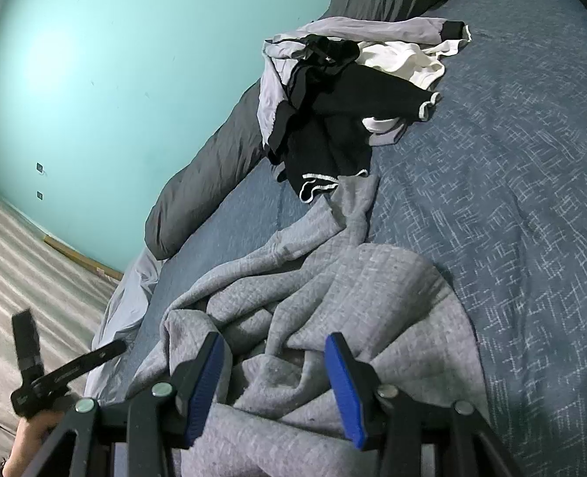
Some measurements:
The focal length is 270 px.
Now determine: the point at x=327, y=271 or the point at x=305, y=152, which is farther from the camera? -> point at x=305, y=152
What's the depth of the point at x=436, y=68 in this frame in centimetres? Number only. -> 31.5
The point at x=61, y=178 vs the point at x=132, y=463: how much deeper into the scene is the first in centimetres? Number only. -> 122.0
